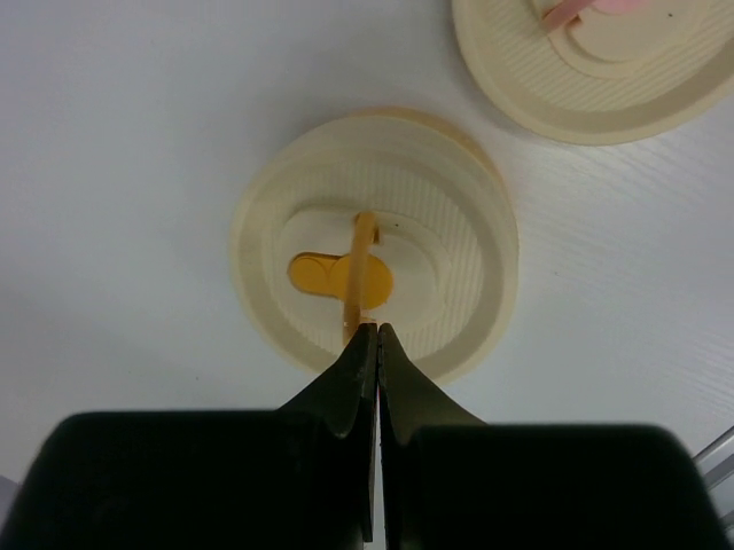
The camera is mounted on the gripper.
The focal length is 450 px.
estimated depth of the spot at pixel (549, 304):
0.233 metres
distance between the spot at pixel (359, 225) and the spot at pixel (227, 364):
0.194 metres
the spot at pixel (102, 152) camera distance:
0.251 metres
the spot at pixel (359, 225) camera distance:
0.162 metres
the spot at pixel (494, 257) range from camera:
0.160 metres
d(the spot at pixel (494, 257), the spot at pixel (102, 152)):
0.226 metres
